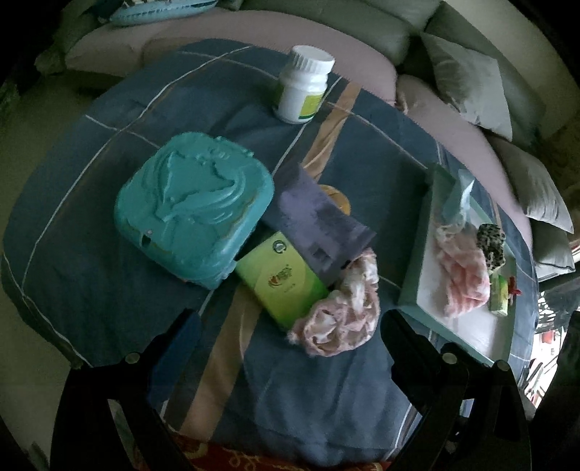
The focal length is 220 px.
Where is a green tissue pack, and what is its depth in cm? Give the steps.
Position in the image: (274, 270)
Edge pixels: (255, 248), (307, 312)
Size in pixels = sqrt((307 - 255)^2 + (312 - 248)^2) = 82 px
Real size: about 6.2 cm
Depth = focal length * real size / size in pixels = 220 * 6.2 / 82 = 16.6 cm
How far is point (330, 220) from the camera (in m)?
0.18
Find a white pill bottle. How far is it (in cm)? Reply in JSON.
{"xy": [303, 79], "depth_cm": 19.1}
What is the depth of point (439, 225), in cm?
25.0
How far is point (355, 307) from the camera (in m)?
0.16
